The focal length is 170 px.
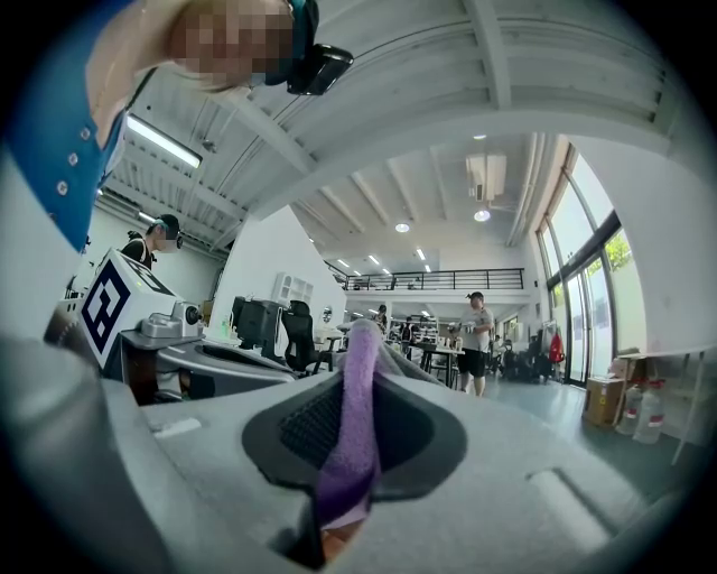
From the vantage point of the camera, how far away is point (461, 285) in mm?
5837

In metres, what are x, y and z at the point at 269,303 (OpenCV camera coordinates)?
(-1.355, 0.217, 2.330)

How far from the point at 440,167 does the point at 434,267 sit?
4031 millimetres

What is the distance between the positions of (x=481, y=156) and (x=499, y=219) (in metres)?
2.84

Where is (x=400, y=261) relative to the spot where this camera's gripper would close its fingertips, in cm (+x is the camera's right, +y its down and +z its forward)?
(185.3, -129.9, 754.3)

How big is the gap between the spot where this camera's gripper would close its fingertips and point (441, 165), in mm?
6070

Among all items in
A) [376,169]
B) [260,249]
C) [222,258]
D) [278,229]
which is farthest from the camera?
[376,169]

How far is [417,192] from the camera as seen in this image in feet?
18.20

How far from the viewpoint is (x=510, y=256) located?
5140 mm

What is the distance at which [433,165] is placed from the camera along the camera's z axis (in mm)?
4299

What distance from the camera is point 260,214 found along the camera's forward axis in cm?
239.7

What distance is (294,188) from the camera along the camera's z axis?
71.85 inches

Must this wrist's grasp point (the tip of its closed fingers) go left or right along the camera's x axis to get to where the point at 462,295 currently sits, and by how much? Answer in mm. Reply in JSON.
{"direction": "right", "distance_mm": 3705}

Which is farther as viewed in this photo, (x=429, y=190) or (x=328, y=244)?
(x=328, y=244)

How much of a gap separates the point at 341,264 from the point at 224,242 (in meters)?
5.57

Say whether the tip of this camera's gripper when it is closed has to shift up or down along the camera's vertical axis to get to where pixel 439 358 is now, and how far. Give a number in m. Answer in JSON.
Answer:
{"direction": "down", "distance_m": 1.212}

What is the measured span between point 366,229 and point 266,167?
6.65m

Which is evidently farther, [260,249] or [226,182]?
[260,249]

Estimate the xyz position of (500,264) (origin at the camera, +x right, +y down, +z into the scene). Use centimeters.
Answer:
(527.7, -93.5, 529.9)

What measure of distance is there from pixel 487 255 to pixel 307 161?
684.6 cm

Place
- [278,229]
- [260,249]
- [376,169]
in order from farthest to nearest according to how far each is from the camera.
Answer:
[376,169] > [278,229] > [260,249]

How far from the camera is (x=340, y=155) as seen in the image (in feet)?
4.64

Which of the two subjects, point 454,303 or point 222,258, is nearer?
point 222,258

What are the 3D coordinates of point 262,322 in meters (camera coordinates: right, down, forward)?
(-1.413, 0.486, 2.219)

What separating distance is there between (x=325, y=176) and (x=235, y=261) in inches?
76.96

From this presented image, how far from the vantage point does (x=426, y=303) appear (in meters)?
6.33

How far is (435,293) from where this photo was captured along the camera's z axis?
20.238 ft
